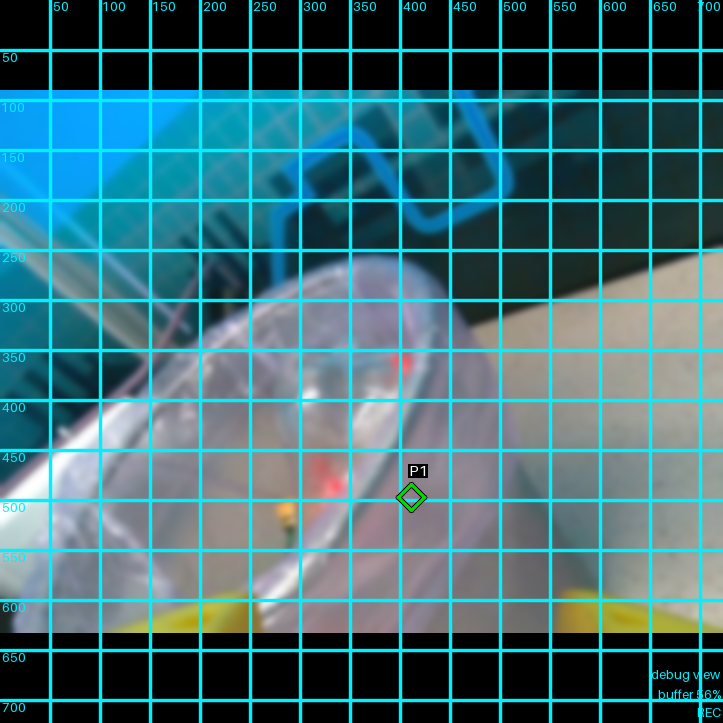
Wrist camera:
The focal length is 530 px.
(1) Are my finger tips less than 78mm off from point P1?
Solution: No.
